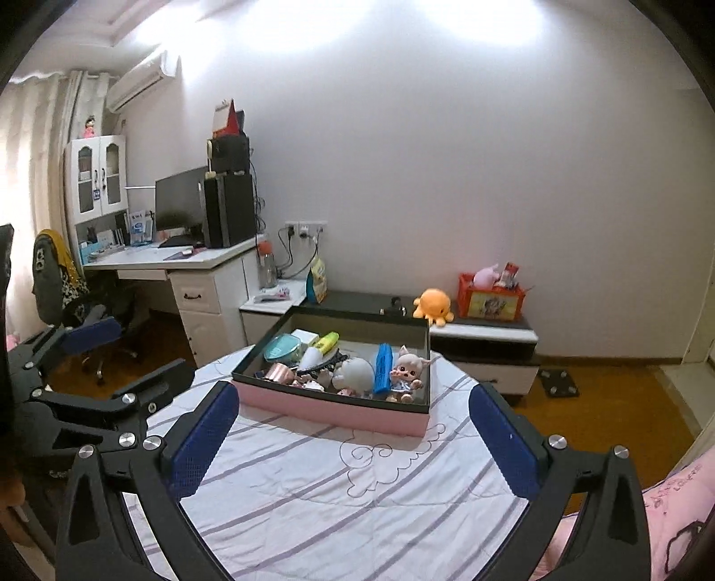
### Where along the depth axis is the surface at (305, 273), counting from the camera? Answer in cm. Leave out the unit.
155.8

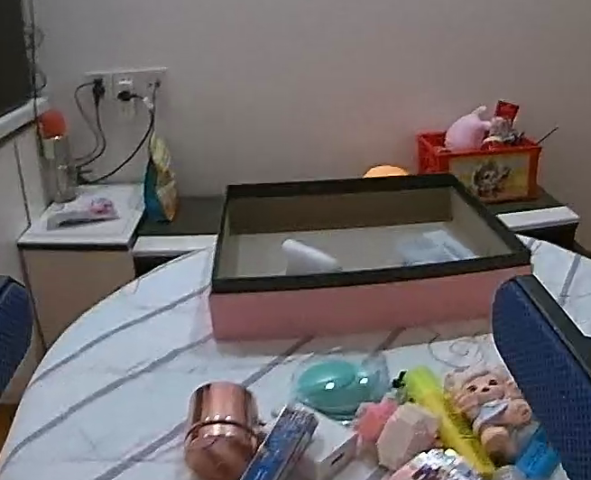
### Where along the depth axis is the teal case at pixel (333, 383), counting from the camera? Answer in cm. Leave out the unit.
37.5

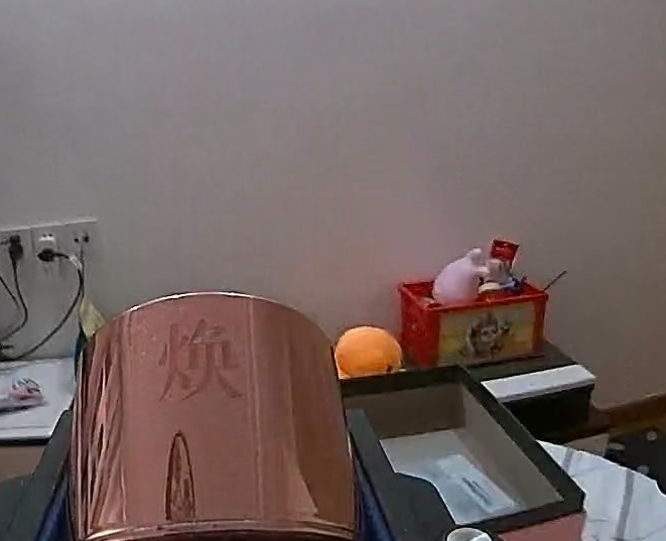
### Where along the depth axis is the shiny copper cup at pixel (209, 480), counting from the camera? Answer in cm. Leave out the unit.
7.1

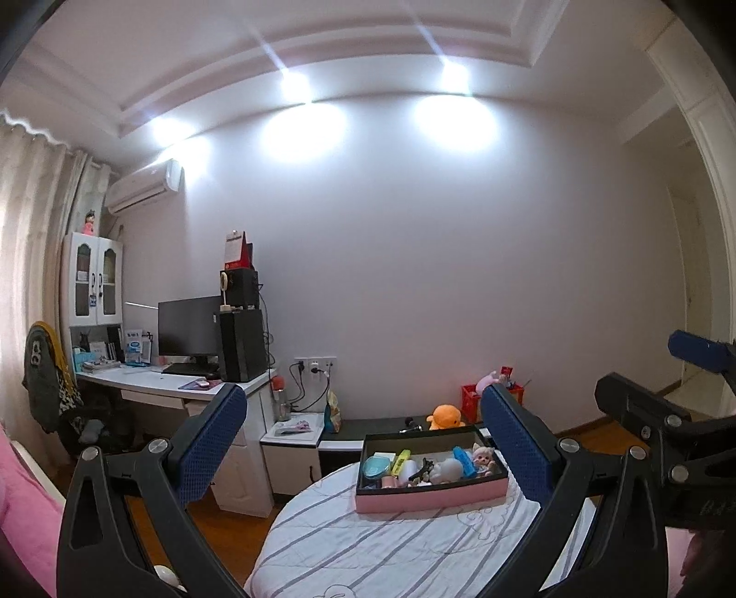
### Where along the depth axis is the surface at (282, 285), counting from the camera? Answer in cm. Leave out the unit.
163.4

